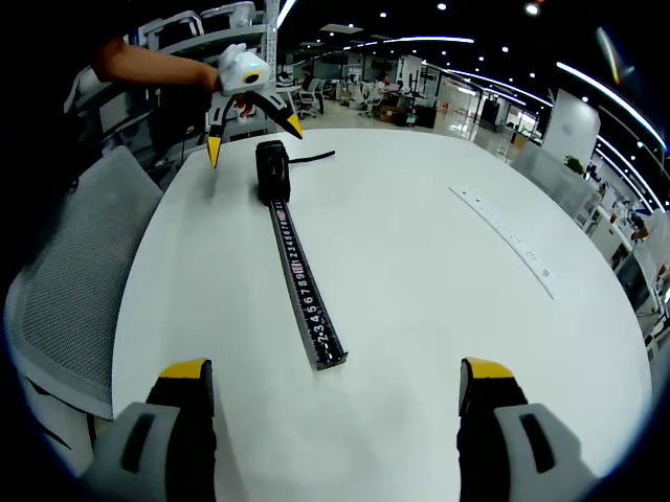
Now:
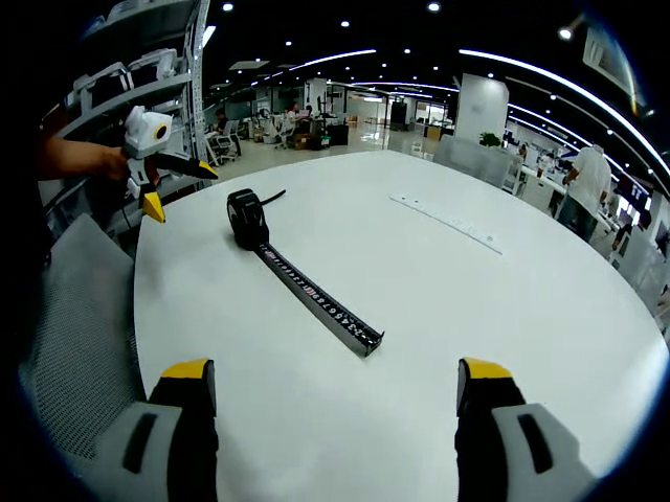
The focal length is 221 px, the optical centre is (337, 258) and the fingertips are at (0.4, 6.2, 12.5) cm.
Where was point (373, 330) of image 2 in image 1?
[339, 344]
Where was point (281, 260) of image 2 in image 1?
[288, 224]
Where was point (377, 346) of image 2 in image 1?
[337, 364]
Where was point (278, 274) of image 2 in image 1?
[278, 239]
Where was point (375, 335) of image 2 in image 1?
[338, 350]
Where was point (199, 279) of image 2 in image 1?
[207, 227]
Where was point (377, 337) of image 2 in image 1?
[339, 354]
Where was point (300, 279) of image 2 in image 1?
[296, 251]
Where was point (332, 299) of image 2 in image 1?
[315, 286]
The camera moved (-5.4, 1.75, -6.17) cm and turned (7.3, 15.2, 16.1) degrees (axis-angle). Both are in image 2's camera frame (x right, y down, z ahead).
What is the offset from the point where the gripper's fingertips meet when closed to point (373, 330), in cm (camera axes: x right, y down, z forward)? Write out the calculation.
Match in image 1: (339, 344)
Lens distortion: small
With the camera's turn undone = (339, 344) rotated by (-7.3, -15.2, -16.1) degrees = (309, 384)
Disparity in x = 309 - 373 = -64 px
Pixels from centre = 309 - 337 = -28 px
Depth = (focal length * move right - pixels from centre * move ahead) / disparity = (221 * (-5.4) - (-28) * (-6.17)) / (-64) = (-1193.4 - 172.76) / (-64) = -1366.16 / (-64) = 21.3 cm
Right of the camera: about 3.6 cm
Down from the camera: about 7.2 cm
From the fingertips = (right, down, depth) - fingertips = (3.6, 7.2, 21.3) - (0.4, 6.2, 12.5) = (3.2, 1.0, 8.8) cm
Between the fingers? no
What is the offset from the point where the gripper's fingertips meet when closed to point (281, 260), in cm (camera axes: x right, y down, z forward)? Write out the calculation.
Match in image 1: (288, 224)
Lens distortion: small
With the camera's turn undone = (288, 224) rotated by (-7.3, -15.2, -16.1) degrees = (218, 275)
Disparity in x = 218 - 281 = -63 px
Pixels from centre = 218 - 337 = -119 px
Depth = (focal length * move right - pixels from centre * move ahead) / disparity = (221 * (-5.4) - (-119) * (-6.17)) / (-63) = (-1193.4 - 734.23) / (-63) = -1927.63 / (-63) = 30.6 cm
Right of the camera: about -8.0 cm
Down from the camera: about 0.3 cm
From the fingertips = (right, down, depth) - fingertips = (-8.0, 0.3, 30.6) - (0.4, 6.2, 12.5) = (-8.4, -5.9, 18.1) cm
Between the fingers? no
